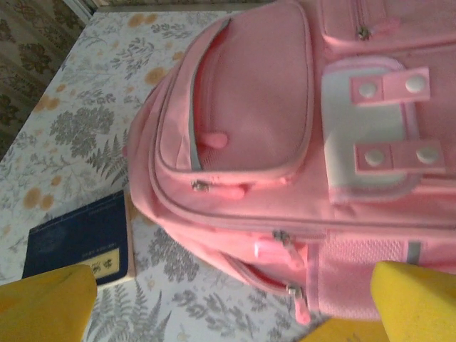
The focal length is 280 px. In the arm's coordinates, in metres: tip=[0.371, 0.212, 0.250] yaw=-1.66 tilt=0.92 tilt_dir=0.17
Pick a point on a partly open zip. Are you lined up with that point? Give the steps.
Partly open zip: at (274, 274)
Where the gripper would land if lowered vertically: (298, 291)
Gap right in the image ≈ -0.021 m
Gap up in the image ≈ 0.015 m
Image right, in the arm's axes = (cos(yaw), sin(yaw)) = (cos(-1.66), sin(-1.66)) = (-0.089, -0.996)
Image up, in the arm's axes = (-sin(yaw), cos(yaw)) = (0.996, -0.089)
Move = gap right · image right + gap up · image up = -0.021 · (-0.089, -0.996) + 0.015 · (0.996, -0.089) = (0.017, 0.020) m
Target = tip + move = (0.371, 0.212) + (0.017, 0.020) = (0.388, 0.232) m
Distance to move = √(0.017² + 0.020²) = 0.026 m
Lined up (within 0.02 m)? 0.026 ≥ 0.02, so no
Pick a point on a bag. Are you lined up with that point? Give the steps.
Bag: at (285, 128)
Where the gripper would land if lowered vertically: (298, 291)
Gap right in the image ≈ 0.014 m (measured in the arm's xy plane; from this camera angle, the point appears left of the landing spot)
Gap up in the image ≈ 0.118 m
Image right, in the arm's axes = (cos(yaw), sin(yaw)) = (cos(-1.66), sin(-1.66)) = (-0.089, -0.996)
Image up, in the arm's axes = (-sin(yaw), cos(yaw)) = (0.996, -0.089)
Move = gap right · image right + gap up · image up = 0.014 · (-0.089, -0.996) + 0.118 · (0.996, -0.089) = (0.116, -0.024) m
Target = tip + move = (0.371, 0.212) + (0.116, -0.024) = (0.487, 0.188) m
Distance to move = √(0.116² + (-0.024)²) = 0.118 m
Lined up (within 0.02 m)? 0.118 ≥ 0.02, so no
